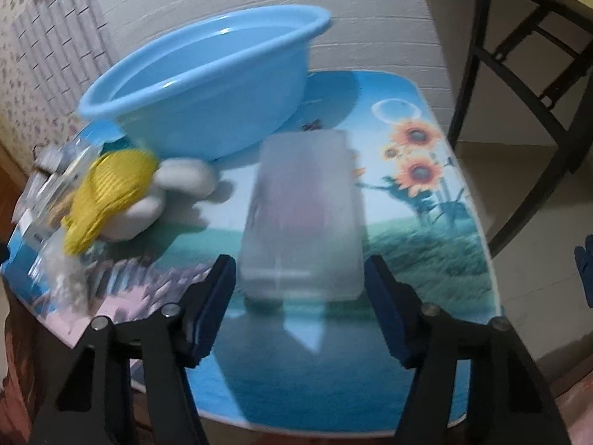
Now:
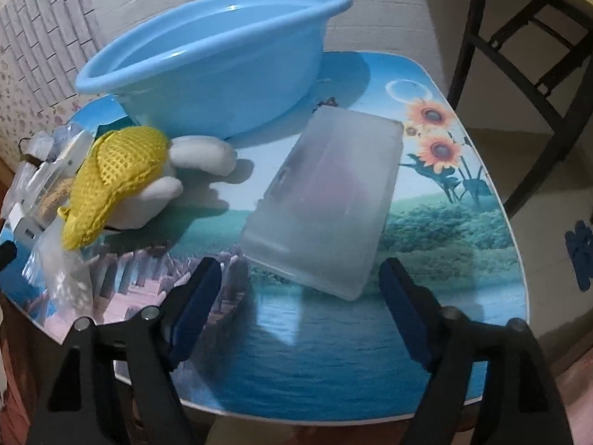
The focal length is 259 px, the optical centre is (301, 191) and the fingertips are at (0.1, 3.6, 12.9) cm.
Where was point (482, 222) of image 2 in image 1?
[455, 248]
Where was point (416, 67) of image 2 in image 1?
[409, 85]
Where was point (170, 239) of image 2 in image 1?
[156, 251]
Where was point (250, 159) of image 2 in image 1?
[233, 180]
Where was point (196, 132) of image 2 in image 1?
[186, 154]
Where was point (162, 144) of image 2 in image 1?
[150, 167]
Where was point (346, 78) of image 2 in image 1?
[335, 98]
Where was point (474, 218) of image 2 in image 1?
[447, 243]
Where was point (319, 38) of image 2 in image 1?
[303, 61]
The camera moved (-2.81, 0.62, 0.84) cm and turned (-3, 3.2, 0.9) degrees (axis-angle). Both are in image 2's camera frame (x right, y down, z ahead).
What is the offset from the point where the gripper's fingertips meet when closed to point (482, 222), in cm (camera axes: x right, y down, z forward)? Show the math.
Same point in image 1: (455, 248)
Lens distortion: too large to triangulate
Depth by eye ≈ 13.6 cm
Right of the camera ≈ 11.7 cm
Down from the camera ≈ 2.0 cm
From the fingertips = (right, down, depth) − fingertips = (11.7, 2.0, 13.6) − (0.1, 3.6, 12.9) = (11.6, -1.6, 0.7) cm
Between the fingers? no
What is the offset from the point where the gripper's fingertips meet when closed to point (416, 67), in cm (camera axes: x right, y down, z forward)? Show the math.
Same point in image 1: (409, 85)
Lens distortion: too large to triangulate
Depth by eye ≈ 26.4 cm
Right of the camera ≈ 14.0 cm
Down from the camera ≈ -15.0 cm
From the fingertips = (right, down, depth) − fingertips = (14.0, -15.0, 26.4) − (0.1, 3.6, 12.9) = (13.9, -18.6, 13.5) cm
Between the fingers? no
